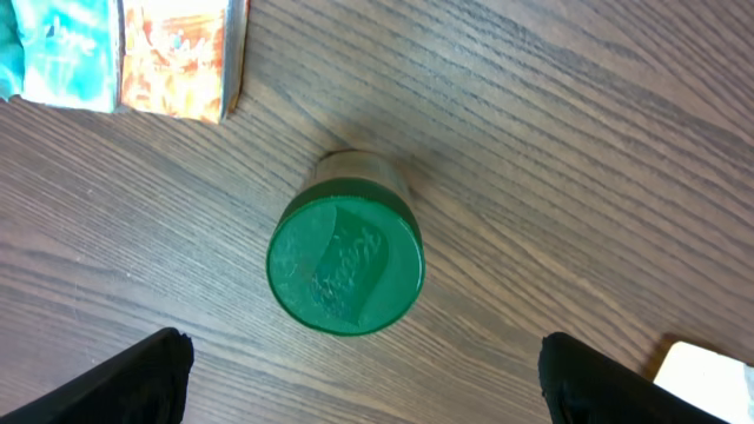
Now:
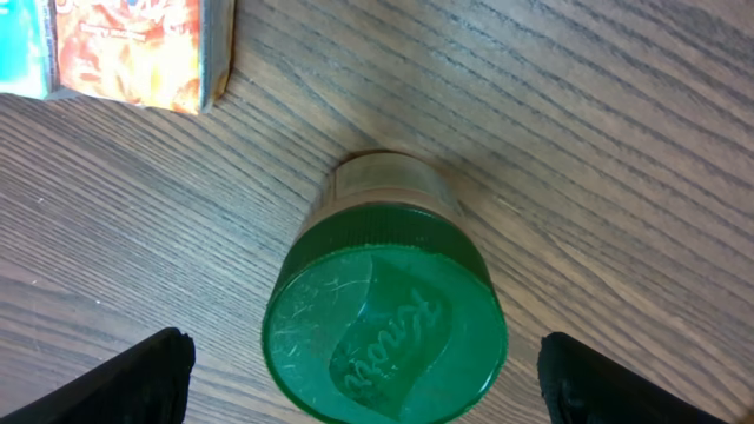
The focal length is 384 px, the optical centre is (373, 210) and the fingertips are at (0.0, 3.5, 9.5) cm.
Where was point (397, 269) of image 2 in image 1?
[351, 214]
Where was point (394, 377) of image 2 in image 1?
[353, 291]
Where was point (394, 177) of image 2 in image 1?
[356, 164]
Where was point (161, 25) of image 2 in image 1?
[196, 62]
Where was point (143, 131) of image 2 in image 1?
[172, 137]
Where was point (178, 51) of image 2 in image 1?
[207, 79]
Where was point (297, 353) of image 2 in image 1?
[289, 275]
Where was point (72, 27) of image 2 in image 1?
[135, 64]
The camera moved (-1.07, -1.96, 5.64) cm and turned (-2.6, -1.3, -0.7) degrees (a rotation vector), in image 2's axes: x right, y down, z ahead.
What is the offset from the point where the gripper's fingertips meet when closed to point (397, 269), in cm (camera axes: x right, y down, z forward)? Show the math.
Match in image 1: (351, 214)
Lens distortion: small
Without the rotation = (351, 214) rotated by (2.6, 1.3, 0.7) degrees = (360, 196)
Disparity in y = 196 - 269 = -73 px
Pixels from centre = 196 - 210 = -14 px
Depth = (focal length * move down - pixels from centre * move ahead) / disparity = (384 * (-1.96) - (-14) * 5.64) / (-73) = (-752.64 - (-78.96)) / (-73) = -673.68 / (-73) = 9.2 cm
Right of the camera = (x - centre x) * depth / focal length = (397 - 373) * 9.2 / 384 = 0.6 cm
Down from the camera = (y - centre y) * depth / focal length = (269 - 210) * 9.2 / 384 = 1.4 cm
Offset = (right, down, depth) - fingertips = (0.6, 1.4, 9.2) - (0.0, 3.5, 9.5) = (0.6, -2.1, -0.3) cm
If I closed now, would that point be between the fingertips? no
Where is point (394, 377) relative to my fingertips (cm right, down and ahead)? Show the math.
Match in image 1: (353, 291)
Lens distortion: small
Without the rotation = (353, 291) rotated by (2.6, 1.3, 0.7) degrees = (361, 273)
Disparity in y = 273 - 377 = -104 px
Pixels from centre = 273 - 210 = 63 px
Depth = (focal length * move down - pixels from centre * move ahead) / disparity = (384 * (-1.96) - 63 * 5.64) / (-104) = (-752.64 - 355.32) / (-104) = -1107.96 / (-104) = 10.7 cm
Right of the camera = (x - centre x) * depth / focal length = (394 - 373) * 10.7 / 384 = 0.6 cm
Down from the camera = (y - centre y) * depth / focal length = (377 - 210) * 10.7 / 384 = 4.7 cm
Offset = (right, down, depth) - fingertips = (0.6, 4.7, 10.7) - (0.0, 3.5, 9.5) = (0.6, 1.2, 1.2) cm
If I closed now, would that point be between the fingertips? maybe
